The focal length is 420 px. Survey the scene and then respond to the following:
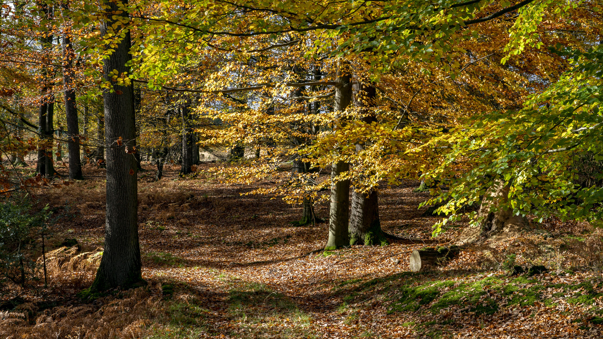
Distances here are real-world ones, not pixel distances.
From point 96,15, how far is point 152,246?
10847 mm

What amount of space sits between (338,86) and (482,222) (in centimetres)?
525

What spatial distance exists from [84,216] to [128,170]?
10.5 m

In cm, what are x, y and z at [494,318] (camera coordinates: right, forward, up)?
(293, 645, -226)

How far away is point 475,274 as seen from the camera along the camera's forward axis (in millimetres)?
8221

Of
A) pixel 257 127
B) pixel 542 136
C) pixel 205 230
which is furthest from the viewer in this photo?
pixel 205 230

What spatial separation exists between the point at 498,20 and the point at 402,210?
32.0ft

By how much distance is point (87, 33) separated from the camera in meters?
9.08

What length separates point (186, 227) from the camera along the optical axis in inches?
674

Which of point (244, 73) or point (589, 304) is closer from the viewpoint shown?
point (589, 304)

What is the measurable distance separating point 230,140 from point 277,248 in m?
4.46

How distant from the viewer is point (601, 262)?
23.9 ft

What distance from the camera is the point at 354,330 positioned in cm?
729

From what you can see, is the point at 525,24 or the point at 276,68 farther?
the point at 276,68

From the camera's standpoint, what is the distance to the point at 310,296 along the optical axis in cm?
949

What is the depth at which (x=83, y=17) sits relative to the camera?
4.84 metres

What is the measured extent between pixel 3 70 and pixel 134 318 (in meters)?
5.65

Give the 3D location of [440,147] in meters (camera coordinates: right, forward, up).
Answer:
(1.98, 6.06, 0.31)

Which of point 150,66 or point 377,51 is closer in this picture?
point 377,51

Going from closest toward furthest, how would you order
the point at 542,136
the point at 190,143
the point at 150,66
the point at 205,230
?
the point at 542,136
the point at 150,66
the point at 205,230
the point at 190,143

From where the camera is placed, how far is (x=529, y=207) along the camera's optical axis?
15.1ft

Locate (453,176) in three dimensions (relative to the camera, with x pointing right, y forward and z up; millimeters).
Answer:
(3640, 10180, -170)

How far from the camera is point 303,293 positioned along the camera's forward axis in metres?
9.74
